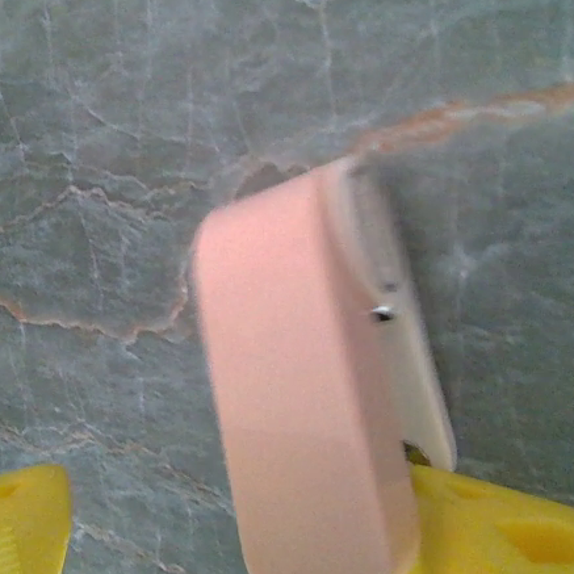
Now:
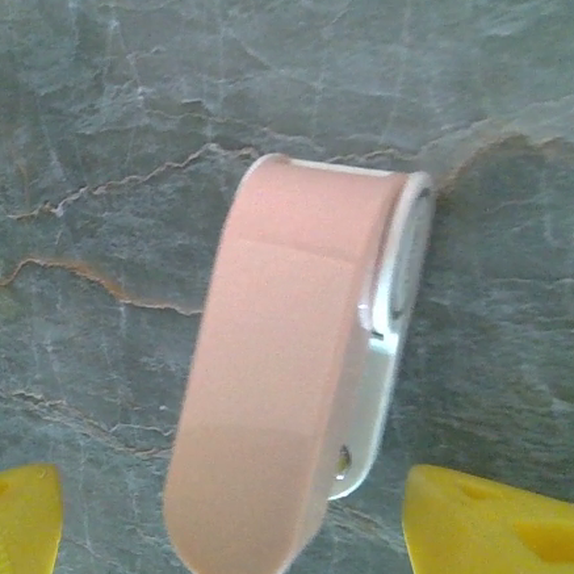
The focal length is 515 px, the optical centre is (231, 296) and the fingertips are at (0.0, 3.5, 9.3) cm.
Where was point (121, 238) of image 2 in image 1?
[17, 268]
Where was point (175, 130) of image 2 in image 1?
[46, 177]
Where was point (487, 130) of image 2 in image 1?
[250, 162]
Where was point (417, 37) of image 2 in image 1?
[197, 95]
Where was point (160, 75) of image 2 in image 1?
[34, 134]
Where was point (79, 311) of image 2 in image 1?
out of view
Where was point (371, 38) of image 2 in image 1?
[168, 98]
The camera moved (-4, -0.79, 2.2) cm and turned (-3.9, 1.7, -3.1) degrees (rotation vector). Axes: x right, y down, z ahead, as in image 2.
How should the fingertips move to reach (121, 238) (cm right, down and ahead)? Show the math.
Same point in image 1: (17, 268)
Lens distortion: small
Corrected for the turn = (17, 268) rotated by (3.9, -1.7, 3.1) degrees = (0, 220)
Shift in x = 0 − 121 = -121 px
Pixels from centre = 0 − 231 = -231 px
Depth = (focal length × move right − pixels from centre × move ahead) ÷ shift = (515 × (-4) − (-231) × 2.2) ÷ (-121) = (-2060 − (-508.2)) ÷ (-121) = -1551.8 ÷ (-121) = 12.8 cm
Right of the camera = (x − centre x) × depth ÷ focal length = (121 − 231) × 12.8 ÷ 515 = -2.7 cm
Down from the camera = (y − centre y) × depth ÷ focal length = (238 − 296) × 12.8 ÷ 515 = -1.4 cm
Offset = (right, down, depth) − fingertips = (-2.7, -1.4, 12.8) − (0.0, 3.5, 9.3) = (-2.7, -4.9, 3.5) cm
Between the fingers? no
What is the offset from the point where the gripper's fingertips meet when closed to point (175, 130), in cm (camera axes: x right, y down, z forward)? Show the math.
Same point in image 1: (46, 177)
Lens distortion: small
Corrected for the turn = (46, 177) rotated by (3.9, -1.7, 3.1) degrees = (33, 127)
Shift in x = 33 − 175 = -142 px
Pixels from centre = 33 − 231 = -198 px
Depth = (focal length × move right − pixels from centre × move ahead) ÷ shift = (515 × (-4) − (-198) × 2.2) ÷ (-142) = (-2060 − (-435.6)) ÷ (-142) = -1624.4 ÷ (-142) = 11.4 cm
Right of the camera = (x − centre x) × depth ÷ focal length = (175 − 231) × 11.4 ÷ 515 = -1.2 cm
Down from the camera = (y − centre y) × depth ÷ focal length = (130 − 296) × 11.4 ÷ 515 = -3.7 cm
Offset = (right, down, depth) − fingertips = (-1.2, -3.7, 11.4) − (0.0, 3.5, 9.3) = (-1.2, -7.2, 2.1) cm
Between the fingers? no
